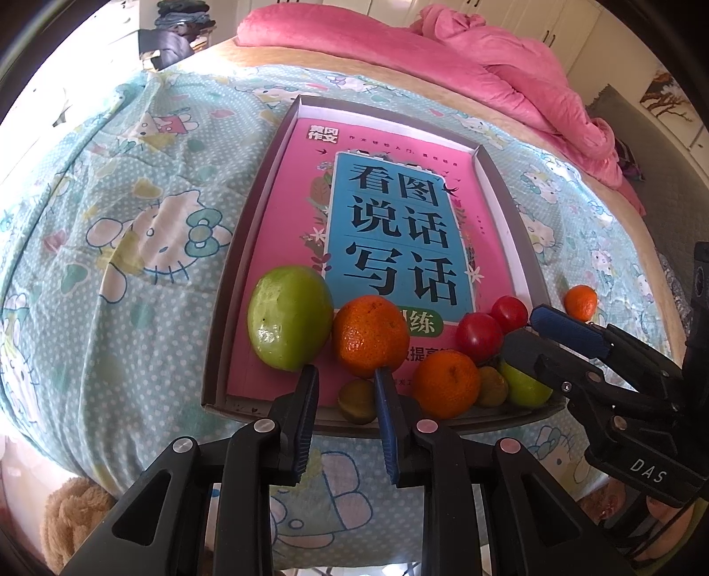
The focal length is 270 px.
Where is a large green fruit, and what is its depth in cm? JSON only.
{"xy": [289, 318], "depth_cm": 11.7}
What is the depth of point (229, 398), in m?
0.127
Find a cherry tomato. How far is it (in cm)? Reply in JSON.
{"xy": [478, 335], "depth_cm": 15.3}
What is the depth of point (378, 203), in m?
0.212
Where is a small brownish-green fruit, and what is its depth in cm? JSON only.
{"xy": [355, 398], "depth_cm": 12.4}
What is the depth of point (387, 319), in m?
0.132
